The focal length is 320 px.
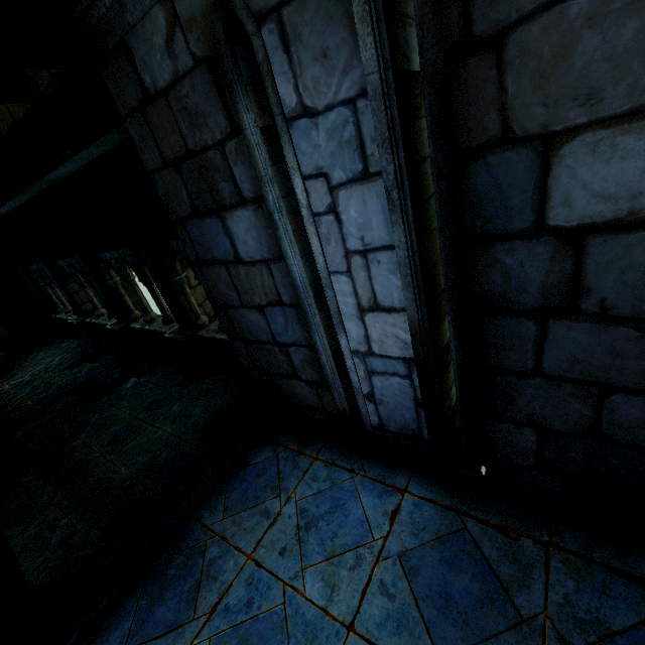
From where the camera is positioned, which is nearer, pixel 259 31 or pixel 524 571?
pixel 259 31

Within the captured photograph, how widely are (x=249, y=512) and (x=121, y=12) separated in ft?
13.6

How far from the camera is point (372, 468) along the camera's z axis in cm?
320

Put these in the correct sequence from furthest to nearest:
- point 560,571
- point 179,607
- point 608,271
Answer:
point 179,607, point 560,571, point 608,271

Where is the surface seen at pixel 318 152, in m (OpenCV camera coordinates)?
(-0.02, -1.06, 2.02)

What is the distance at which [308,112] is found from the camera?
1.93 meters

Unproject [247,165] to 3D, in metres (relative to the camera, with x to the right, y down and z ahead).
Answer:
(-0.55, -1.14, 2.36)

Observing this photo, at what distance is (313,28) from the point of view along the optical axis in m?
1.67

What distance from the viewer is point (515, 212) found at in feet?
5.34

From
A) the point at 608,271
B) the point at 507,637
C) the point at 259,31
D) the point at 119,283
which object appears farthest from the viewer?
the point at 119,283

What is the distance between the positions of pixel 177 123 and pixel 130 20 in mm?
638

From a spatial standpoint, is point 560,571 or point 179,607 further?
point 179,607

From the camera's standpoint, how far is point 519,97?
1.40 meters

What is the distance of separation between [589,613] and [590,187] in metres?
2.45

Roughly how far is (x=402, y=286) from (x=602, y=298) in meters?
1.04

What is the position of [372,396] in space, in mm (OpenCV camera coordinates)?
(465, 691, 3008)

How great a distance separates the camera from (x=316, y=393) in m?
3.45

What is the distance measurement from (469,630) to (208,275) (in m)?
3.48

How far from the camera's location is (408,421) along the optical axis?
2.91 m

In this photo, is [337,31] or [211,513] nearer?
[337,31]

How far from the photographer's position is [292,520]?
296cm

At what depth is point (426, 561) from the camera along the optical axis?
240 centimetres

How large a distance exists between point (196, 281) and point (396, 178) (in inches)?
255
